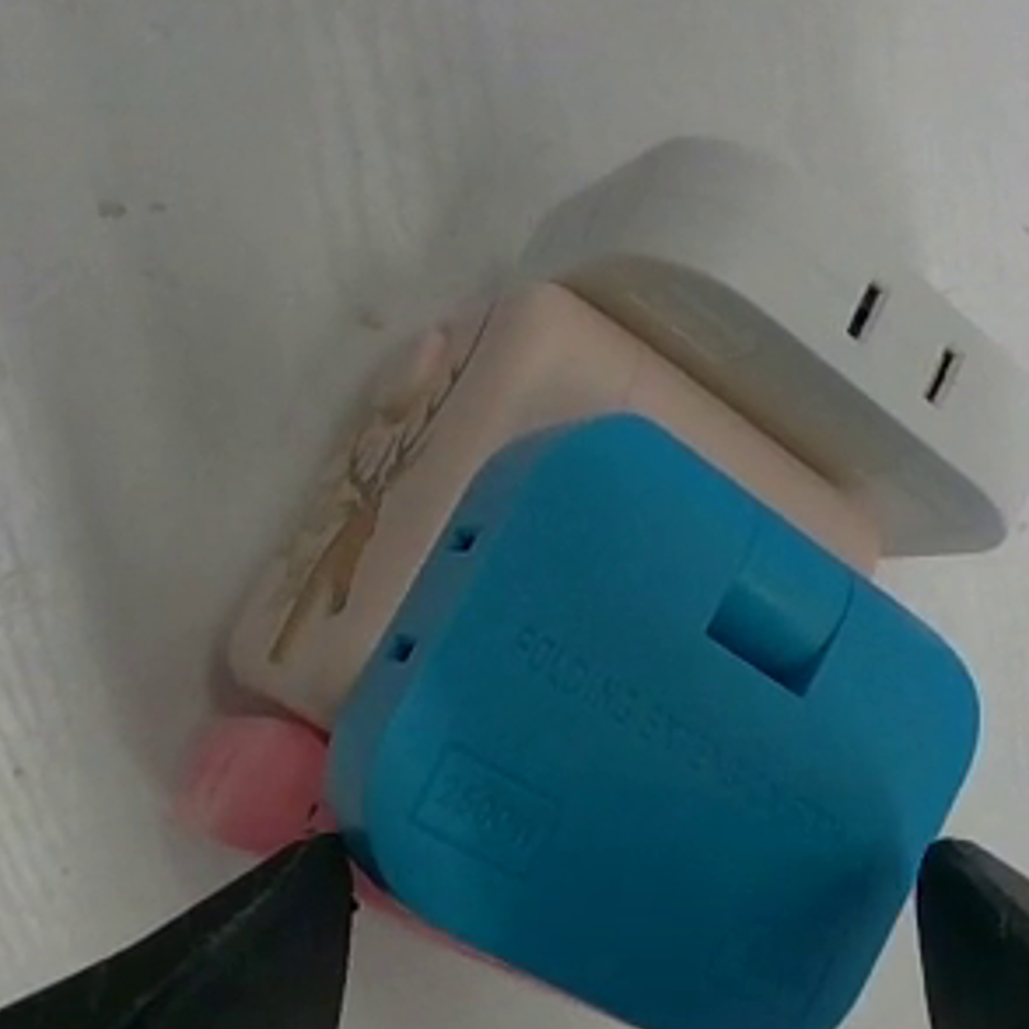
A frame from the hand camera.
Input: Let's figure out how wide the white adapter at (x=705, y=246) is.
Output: 2.4 centimeters
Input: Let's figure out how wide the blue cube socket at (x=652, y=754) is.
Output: 6.1 centimeters
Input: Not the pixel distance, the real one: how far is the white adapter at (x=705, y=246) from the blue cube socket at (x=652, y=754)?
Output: 5.4 centimeters
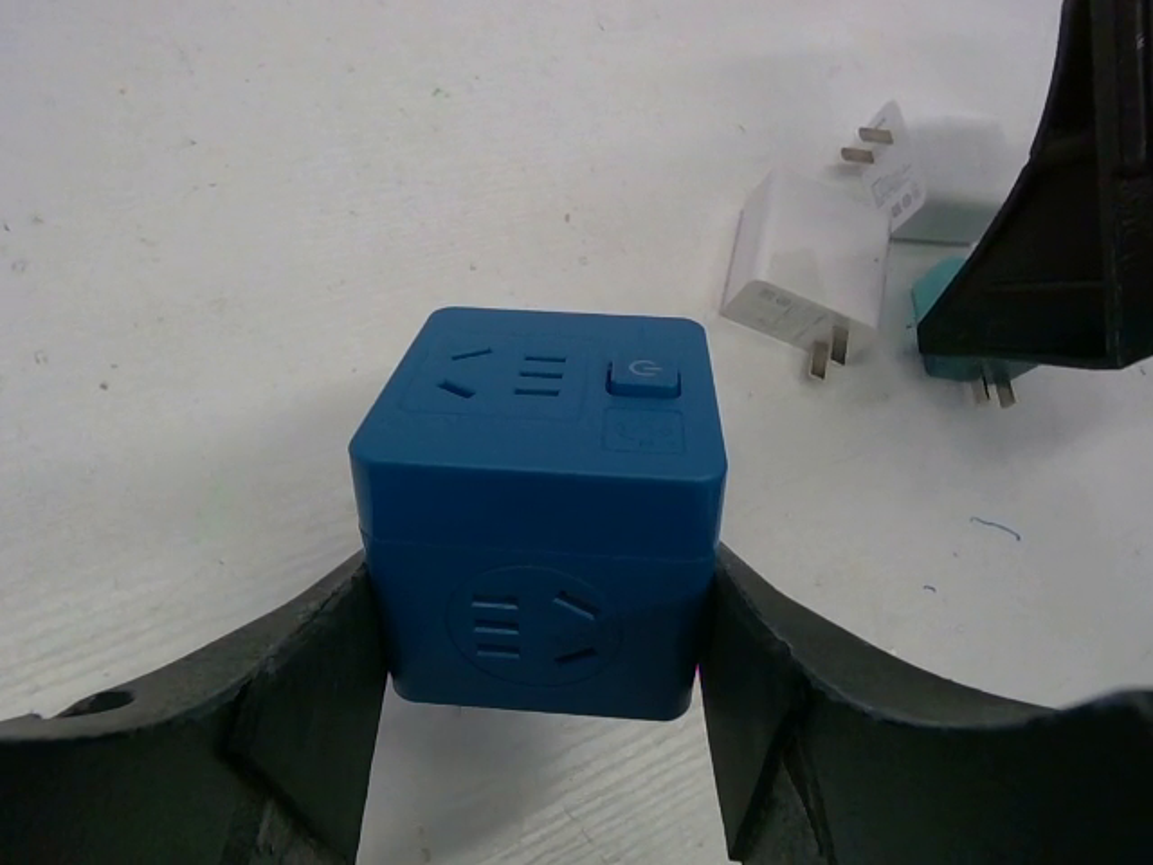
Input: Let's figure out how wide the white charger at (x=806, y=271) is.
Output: 5.9 centimeters
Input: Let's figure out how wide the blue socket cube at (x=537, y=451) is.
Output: 5.7 centimeters
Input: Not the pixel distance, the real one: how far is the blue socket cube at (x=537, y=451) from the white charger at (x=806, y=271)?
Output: 18.1 centimeters
